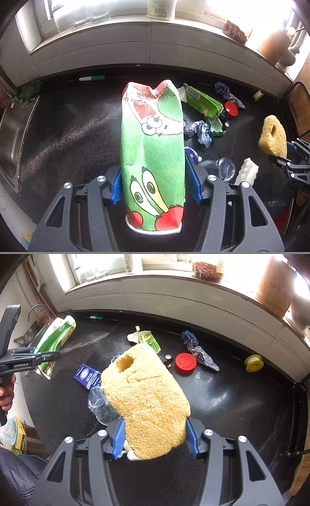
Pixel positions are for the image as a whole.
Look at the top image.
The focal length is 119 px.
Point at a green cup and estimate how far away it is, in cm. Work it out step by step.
Pixel: (153, 155)
Opposite edges: (120, 158), (185, 157)
Size in the image = √((185 − 120)² + (158 − 157)²) = 65 px
Real size ≈ 4.9 cm
Depth = focal length × real size ÷ size in the image = 119 × 4.9 ÷ 65 = 9.0 cm
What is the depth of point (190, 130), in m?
0.248
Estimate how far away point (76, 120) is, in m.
0.264
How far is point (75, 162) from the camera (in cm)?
21.9
